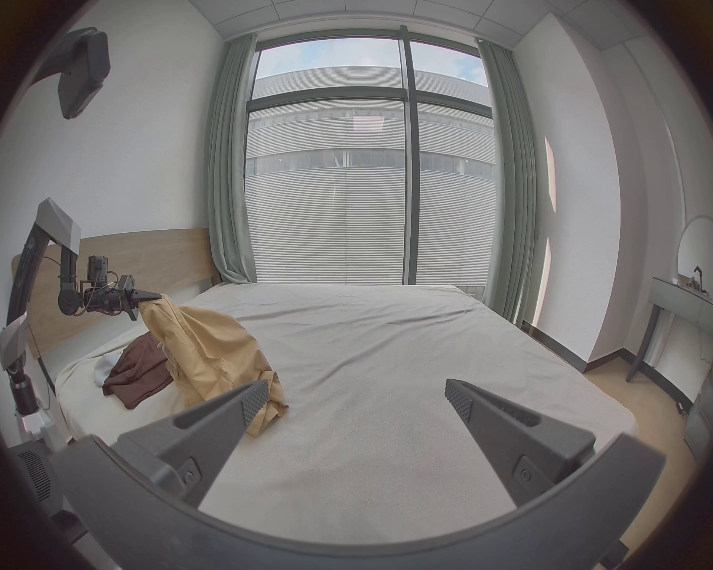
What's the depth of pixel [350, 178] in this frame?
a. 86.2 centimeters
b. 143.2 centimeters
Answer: b
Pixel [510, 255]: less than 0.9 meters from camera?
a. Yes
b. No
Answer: b
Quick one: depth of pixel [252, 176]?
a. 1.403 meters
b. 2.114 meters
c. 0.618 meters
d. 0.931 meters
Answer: a
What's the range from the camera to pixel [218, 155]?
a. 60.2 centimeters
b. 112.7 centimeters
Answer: b
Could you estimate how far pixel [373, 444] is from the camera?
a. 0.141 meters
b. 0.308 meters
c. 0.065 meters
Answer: b
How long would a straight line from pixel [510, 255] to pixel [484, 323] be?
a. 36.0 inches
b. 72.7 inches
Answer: a
